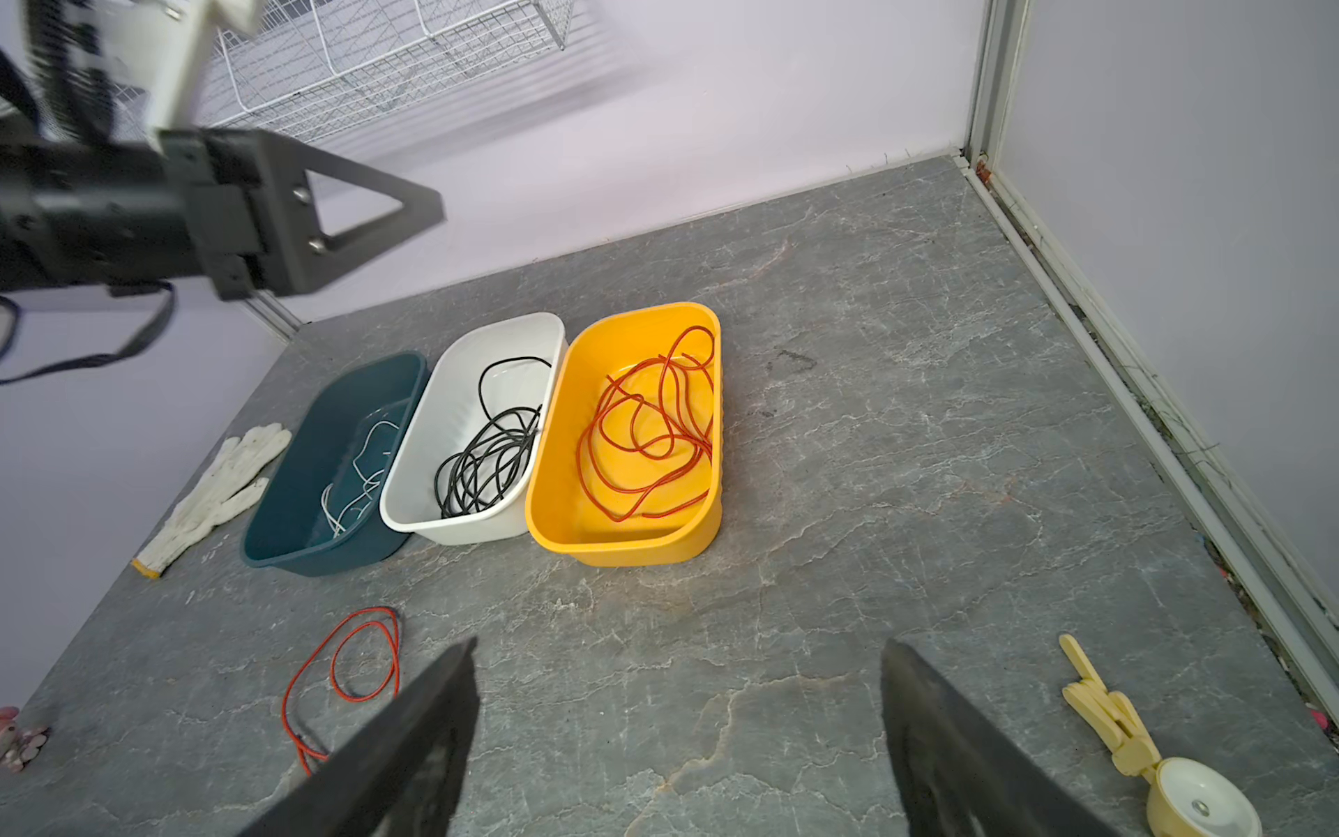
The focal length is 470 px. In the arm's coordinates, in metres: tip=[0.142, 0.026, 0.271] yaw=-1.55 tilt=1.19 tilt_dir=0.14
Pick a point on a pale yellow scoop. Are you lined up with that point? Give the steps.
Pale yellow scoop: pixel (1197, 803)
Where the gripper would land if lowered vertically: (797, 774)
Error right in the image: about 0.179 m
Error up in the image: about -0.018 m
Image right, in the arm's axes = (cos(yaw), sin(yaw)) = (cos(-1.55), sin(-1.55)) = (0.021, -1.000)
Image up, in the arm's axes = (-sin(yaw), cos(yaw)) = (1.000, 0.021)
Move = error right * image right + error up * image up = 0.179 * (0.021, -1.000) + (-0.018) * (1.000, 0.021) = (-0.014, -0.179) m
New position = tip + move = (0.142, 0.026) + (-0.014, -0.179) = (0.128, -0.153) m
Length of the move = sqrt((-0.014)^2 + (-0.179)^2) = 0.180 m
Lined up (within 0.02 m)? 0.180 >= 0.02, so no
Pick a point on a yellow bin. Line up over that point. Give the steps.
Yellow bin: pixel (574, 530)
Where the gripper would land if lowered vertically: (797, 774)
Error right in the image: about -0.168 m
Error up in the image: about 0.170 m
Image right, in the arm's axes = (cos(yaw), sin(yaw)) = (cos(-1.55), sin(-1.55)) = (0.021, -1.000)
Image up, in the arm's axes = (-sin(yaw), cos(yaw)) = (1.000, 0.021)
Move = error right * image right + error up * image up = -0.168 * (0.021, -1.000) + 0.170 * (1.000, 0.021) = (0.166, 0.172) m
New position = tip + move = (0.142, 0.026) + (0.166, 0.172) = (0.308, 0.198) m
Length of the move = sqrt(0.166^2 + 0.172^2) = 0.239 m
Already lined up (within 0.02 m)? 0.239 >= 0.02, so no
